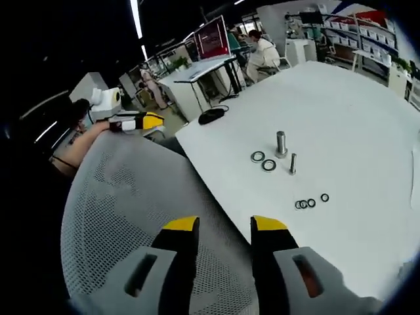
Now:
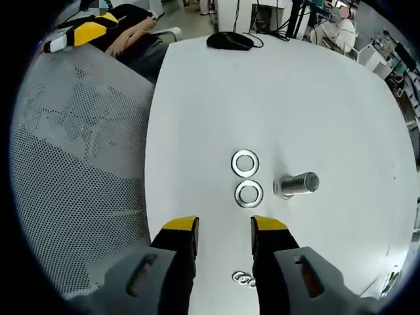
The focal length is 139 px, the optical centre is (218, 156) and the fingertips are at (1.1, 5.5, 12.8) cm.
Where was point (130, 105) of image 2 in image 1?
[178, 168]
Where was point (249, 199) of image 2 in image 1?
[270, 167]
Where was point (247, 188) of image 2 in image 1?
[266, 165]
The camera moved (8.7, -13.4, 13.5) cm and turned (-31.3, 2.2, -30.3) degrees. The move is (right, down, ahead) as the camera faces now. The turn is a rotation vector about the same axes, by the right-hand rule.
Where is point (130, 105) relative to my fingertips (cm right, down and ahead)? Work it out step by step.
Same point in image 1: (178, 168)
Lens distortion: too large to triangulate
Depth ≈ 20.2 cm
Right of the camera ≈ -16.0 cm
Down from the camera ≈ -9.2 cm
From the fingertips = (right, down, depth) − fingertips = (-16.0, -9.2, 20.2) − (1.1, 5.5, 12.8) = (-17.1, -14.7, 7.4) cm
Is that point where the fingertips would close? no
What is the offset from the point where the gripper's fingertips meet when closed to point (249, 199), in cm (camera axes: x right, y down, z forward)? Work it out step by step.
Same point in image 1: (270, 167)
Lens distortion: small
Corrected for the turn = (270, 167) rotated by (31.3, -2.2, 30.3) degrees = (274, 117)
Shift in y = 117 − 199 = -82 px
Pixels from centre = 117 − 156 = -39 px
Depth = (focal length × move down − pixels from centre × move ahead) / shift = (139 × (-13.4) − (-39) × 13.5) / (-82) = (-1862.6 − (-526.5)) / (-82) = -1336.1 / (-82) = 16.3 cm
Right of the camera ≈ 3.8 cm
Down from the camera ≈ 5.3 cm
From the fingertips = (right, down, depth) − fingertips = (3.8, 5.3, 16.3) − (1.1, 5.5, 12.8) = (2.7, -0.2, 3.5) cm
Is that point where the fingertips would close? no
